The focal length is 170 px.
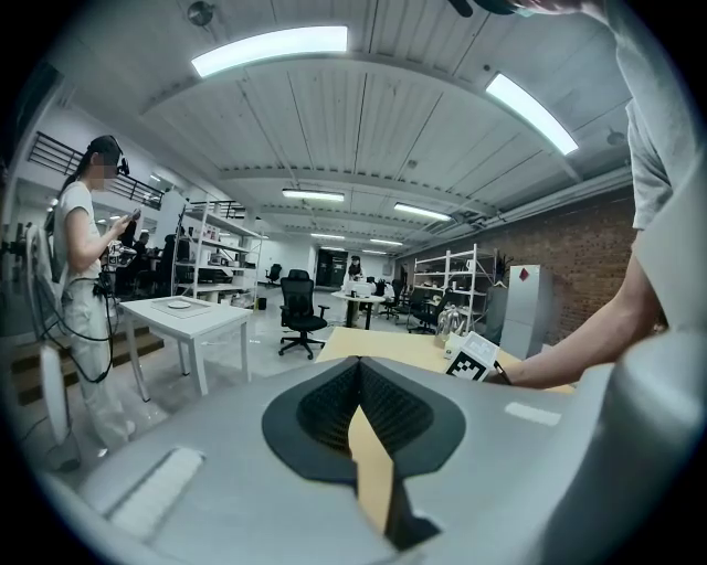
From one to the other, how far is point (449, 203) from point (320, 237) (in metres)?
3.72

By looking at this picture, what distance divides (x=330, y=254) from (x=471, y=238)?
407.9cm

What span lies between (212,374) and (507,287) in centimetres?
413.7

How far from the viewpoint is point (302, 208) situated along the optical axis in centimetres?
424.3

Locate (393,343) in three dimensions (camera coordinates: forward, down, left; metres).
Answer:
(0.866, 0.367, -0.207)

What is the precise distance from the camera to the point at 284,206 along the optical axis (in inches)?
165.29

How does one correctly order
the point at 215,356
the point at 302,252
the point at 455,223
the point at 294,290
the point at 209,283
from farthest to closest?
the point at 302,252 > the point at 455,223 > the point at 209,283 > the point at 294,290 > the point at 215,356

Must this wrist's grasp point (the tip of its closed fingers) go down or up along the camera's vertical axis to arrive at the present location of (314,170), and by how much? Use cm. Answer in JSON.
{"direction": "up", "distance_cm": 188.8}

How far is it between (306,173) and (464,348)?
123.32 inches

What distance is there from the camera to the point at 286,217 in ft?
14.97

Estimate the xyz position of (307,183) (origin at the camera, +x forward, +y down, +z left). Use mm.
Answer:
(2990, -1859, 960)

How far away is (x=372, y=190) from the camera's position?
10.254 feet

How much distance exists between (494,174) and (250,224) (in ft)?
17.14

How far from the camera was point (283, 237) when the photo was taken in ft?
16.47

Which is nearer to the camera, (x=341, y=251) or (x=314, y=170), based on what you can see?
(x=314, y=170)

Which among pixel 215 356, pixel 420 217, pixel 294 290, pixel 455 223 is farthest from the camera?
pixel 420 217

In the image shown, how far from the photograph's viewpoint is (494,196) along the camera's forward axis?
7.993 feet

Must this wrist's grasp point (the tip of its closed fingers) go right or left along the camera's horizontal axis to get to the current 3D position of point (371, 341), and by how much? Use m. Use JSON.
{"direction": "right", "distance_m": 0.078}

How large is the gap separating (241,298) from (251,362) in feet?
6.70

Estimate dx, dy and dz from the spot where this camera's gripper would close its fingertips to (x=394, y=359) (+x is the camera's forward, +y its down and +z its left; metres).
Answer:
(0.571, 0.310, -0.164)

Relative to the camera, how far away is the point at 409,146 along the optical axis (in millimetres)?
1805

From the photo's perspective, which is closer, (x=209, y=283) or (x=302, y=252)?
(x=209, y=283)

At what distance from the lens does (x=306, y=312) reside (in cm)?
237.5

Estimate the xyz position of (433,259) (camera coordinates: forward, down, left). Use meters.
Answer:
(4.381, -0.480, -2.158)

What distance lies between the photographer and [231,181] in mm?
2736

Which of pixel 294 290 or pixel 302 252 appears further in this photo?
pixel 302 252

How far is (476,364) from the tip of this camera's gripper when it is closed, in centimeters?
23.8
